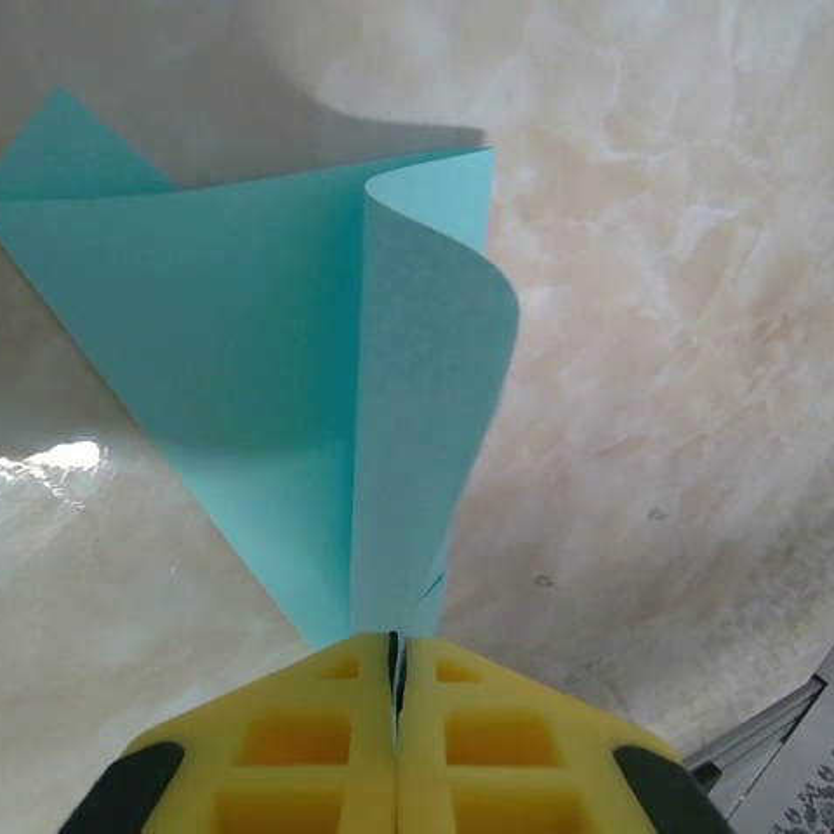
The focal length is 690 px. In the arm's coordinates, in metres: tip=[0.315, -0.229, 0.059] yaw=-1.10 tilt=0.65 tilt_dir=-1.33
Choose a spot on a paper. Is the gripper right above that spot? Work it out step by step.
Paper: at (303, 330)
Going straight down, the gripper lands at: (257, 505)
Gap right in the picture ≈ 0.011 m
Gap up in the picture ≈ 0.031 m
Picture right, in the arm's axes = (cos(yaw), sin(yaw)) = (cos(-1.10), sin(-1.10)) = (0.454, -0.891)
Picture up, in the arm's axes = (-sin(yaw), cos(yaw)) = (0.891, 0.454)
Move = gap right × picture right + gap up × picture up = 0.011 × (0.454, -0.891) + 0.031 × (0.891, 0.454) = (0.033, 0.004) m
New position = tip + move = (0.315, -0.229) + (0.033, 0.004) = (0.348, -0.225) m
Distance to move = √(0.033² + 0.004²) = 0.033 m
Lined up (within 0.02 m)? 0.033 ≥ 0.02, so no
